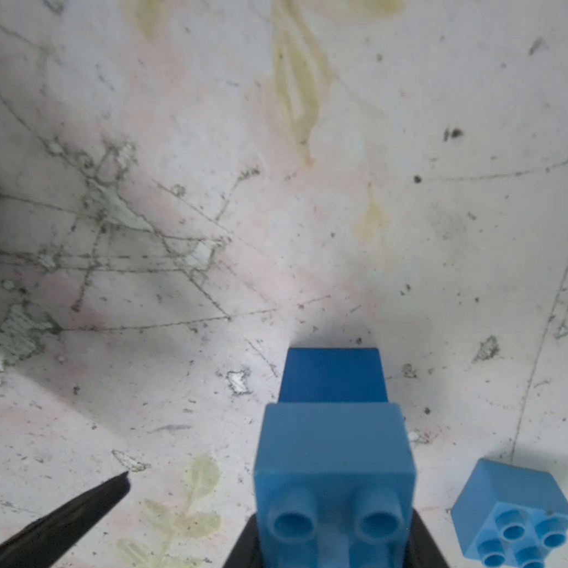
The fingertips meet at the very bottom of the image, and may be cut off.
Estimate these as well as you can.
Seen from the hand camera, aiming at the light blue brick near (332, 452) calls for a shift up.
